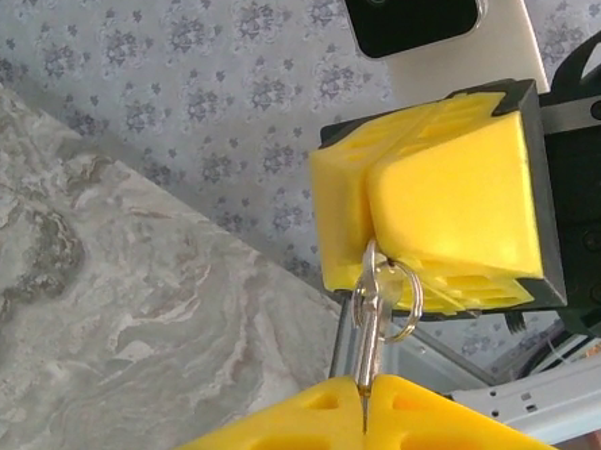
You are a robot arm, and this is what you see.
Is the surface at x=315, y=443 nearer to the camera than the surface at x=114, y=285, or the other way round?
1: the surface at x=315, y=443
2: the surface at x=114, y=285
1: the surface at x=315, y=443
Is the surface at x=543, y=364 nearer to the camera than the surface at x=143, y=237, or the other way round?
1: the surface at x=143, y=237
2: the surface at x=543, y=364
1: the surface at x=143, y=237
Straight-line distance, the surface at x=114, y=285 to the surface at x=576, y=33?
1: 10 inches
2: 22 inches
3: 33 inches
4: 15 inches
2: 22 inches
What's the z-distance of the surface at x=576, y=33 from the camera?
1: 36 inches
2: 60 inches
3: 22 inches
3: 22 inches
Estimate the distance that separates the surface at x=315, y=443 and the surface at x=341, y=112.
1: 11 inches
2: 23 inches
2: 23 inches
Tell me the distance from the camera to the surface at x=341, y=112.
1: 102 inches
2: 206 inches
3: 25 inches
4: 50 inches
3: 25 inches
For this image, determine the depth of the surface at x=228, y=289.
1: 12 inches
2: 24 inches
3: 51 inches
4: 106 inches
2: 24 inches
